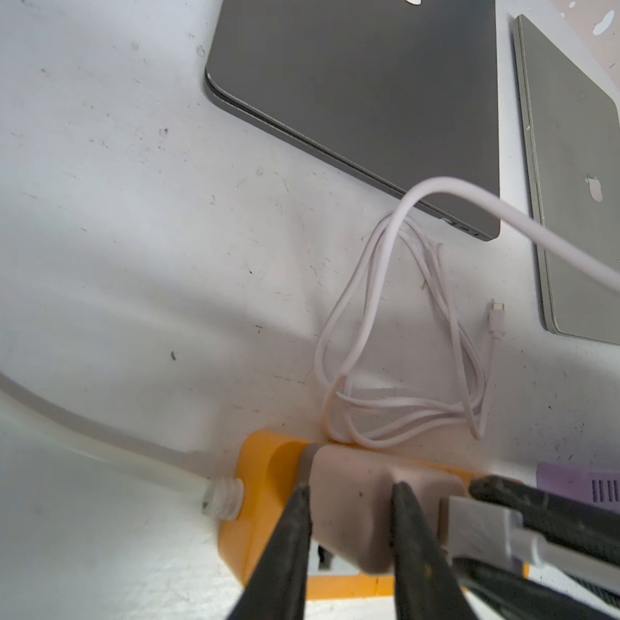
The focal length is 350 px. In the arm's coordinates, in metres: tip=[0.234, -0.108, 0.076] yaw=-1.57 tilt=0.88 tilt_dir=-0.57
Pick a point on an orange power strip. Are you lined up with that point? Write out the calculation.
Orange power strip: at (266, 467)
Spot straight below the gripper: (334, 494)
Error right in the picture ≈ -0.006 m
Error up in the picture ≈ 0.002 m
Picture right, in the arm's axes = (cos(yaw), sin(yaw)) = (cos(-1.57), sin(-1.57)) = (0.001, -1.000)
Picture up, in the arm's axes = (-sin(yaw), cos(yaw)) = (1.000, 0.001)
Move = error right × picture right + error up × picture up = -0.006 × (0.001, -1.000) + 0.002 × (1.000, 0.001) = (0.002, 0.006) m
New position = tip + move = (0.234, -0.108) + (0.002, 0.006) = (0.236, -0.102) m
Length of the move = √(0.002² + 0.006²) = 0.006 m
Lined up (within 0.02 m)? 0.006 < 0.02, so yes
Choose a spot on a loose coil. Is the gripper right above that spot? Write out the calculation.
Loose coil: at (395, 376)
Spot straight below the gripper: (334, 494)
Error right in the picture ≈ 0.076 m
Error up in the picture ≈ 0.035 m
Picture right, in the arm's axes = (cos(yaw), sin(yaw)) = (cos(-1.57), sin(-1.57)) = (0.001, -1.000)
Picture up, in the arm's axes = (-sin(yaw), cos(yaw)) = (1.000, 0.001)
Move = error right × picture right + error up × picture up = 0.076 × (0.001, -1.000) + 0.035 × (1.000, 0.001) = (0.035, -0.076) m
New position = tip + move = (0.234, -0.108) + (0.035, -0.076) = (0.269, -0.184) m
Length of the move = √(0.035² + (-0.076)²) = 0.084 m
Lined up (within 0.02 m)? 0.084 ≥ 0.02, so no
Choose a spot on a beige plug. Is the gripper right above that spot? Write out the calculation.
Beige plug: at (351, 516)
Spot straight below the gripper: (334, 494)
Error right in the picture ≈ 0.004 m
Error up in the picture ≈ -0.005 m
Picture right, in the arm's axes = (cos(yaw), sin(yaw)) = (cos(-1.57), sin(-1.57)) = (0.001, -1.000)
Picture up, in the arm's axes = (-sin(yaw), cos(yaw)) = (1.000, 0.001)
Move = error right × picture right + error up × picture up = 0.004 × (0.001, -1.000) + (-0.005) × (1.000, 0.001) = (-0.005, -0.004) m
New position = tip + move = (0.234, -0.108) + (-0.005, -0.004) = (0.229, -0.112) m
Length of the move = √((-0.005)² + (-0.004)²) = 0.006 m
Lined up (within 0.02 m)? 0.006 < 0.02, so yes
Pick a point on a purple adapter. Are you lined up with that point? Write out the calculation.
Purple adapter: at (604, 483)
Spot straight below the gripper: (334, 494)
Error right in the picture ≈ 0.234 m
Error up in the picture ≈ -0.030 m (measured parallel to the ground, though from here the point appears above the landing spot)
Picture right, in the arm's axes = (cos(yaw), sin(yaw)) = (cos(-1.57), sin(-1.57)) = (0.001, -1.000)
Picture up, in the arm's axes = (-sin(yaw), cos(yaw)) = (1.000, 0.001)
Move = error right × picture right + error up × picture up = 0.234 × (0.001, -1.000) + (-0.030) × (1.000, 0.001) = (-0.030, -0.234) m
New position = tip + move = (0.234, -0.108) + (-0.030, -0.234) = (0.204, -0.342) m
Length of the move = √((-0.030)² + (-0.234)²) = 0.236 m
Lined up (within 0.02 m)? 0.236 ≥ 0.02, so no
